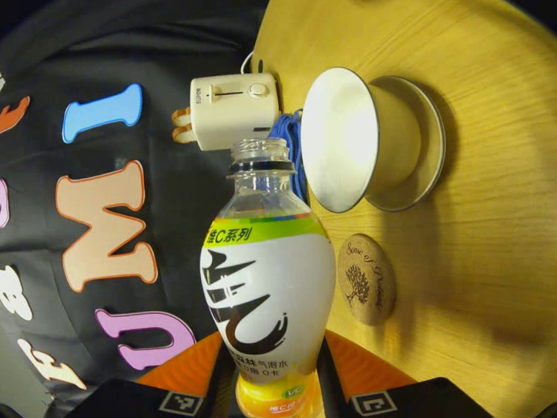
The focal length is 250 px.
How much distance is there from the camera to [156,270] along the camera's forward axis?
22.62 inches

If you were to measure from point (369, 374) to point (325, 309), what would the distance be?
0.039 metres

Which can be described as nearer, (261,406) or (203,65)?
(261,406)

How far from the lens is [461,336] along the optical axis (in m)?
0.102

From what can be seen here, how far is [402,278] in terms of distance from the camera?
0.162 metres

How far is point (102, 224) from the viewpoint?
1.791ft

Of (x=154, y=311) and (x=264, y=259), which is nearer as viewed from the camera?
(x=264, y=259)

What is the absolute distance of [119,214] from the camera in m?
0.560

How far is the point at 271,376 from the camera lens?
0.294ft

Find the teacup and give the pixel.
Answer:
(350, 138)

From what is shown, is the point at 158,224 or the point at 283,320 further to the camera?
the point at 158,224

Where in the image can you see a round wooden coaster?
[366, 278]

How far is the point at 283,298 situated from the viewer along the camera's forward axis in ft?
0.272

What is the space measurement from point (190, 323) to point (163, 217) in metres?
0.342

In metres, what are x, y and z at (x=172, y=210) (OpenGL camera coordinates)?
(-0.276, 0.001, -0.600)

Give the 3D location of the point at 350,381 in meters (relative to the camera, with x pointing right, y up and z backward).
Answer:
(0.029, -0.078, -0.073)

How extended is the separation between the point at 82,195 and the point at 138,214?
0.658 ft

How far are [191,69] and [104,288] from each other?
2.539 feet

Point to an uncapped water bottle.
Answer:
(266, 281)

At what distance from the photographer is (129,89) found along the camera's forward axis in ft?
1.881
